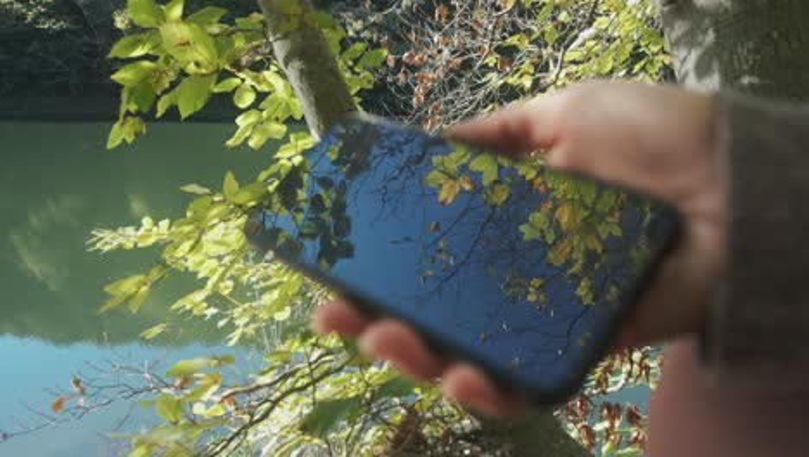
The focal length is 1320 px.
The estimated depth of the smartphone from the camera is 49.8 centimeters.
Physically, the smartphone is about 14.2 centimeters in length.
